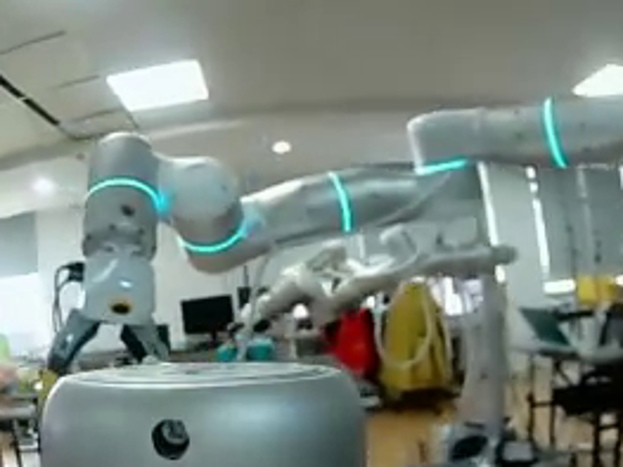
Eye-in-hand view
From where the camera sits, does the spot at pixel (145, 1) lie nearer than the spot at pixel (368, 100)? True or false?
true

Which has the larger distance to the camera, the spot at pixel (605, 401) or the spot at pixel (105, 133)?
the spot at pixel (105, 133)

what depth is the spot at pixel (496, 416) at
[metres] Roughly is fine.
~2.2 m

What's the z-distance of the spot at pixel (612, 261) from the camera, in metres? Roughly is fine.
~4.4 m

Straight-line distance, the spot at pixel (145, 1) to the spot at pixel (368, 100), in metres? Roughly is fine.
~2.2 m

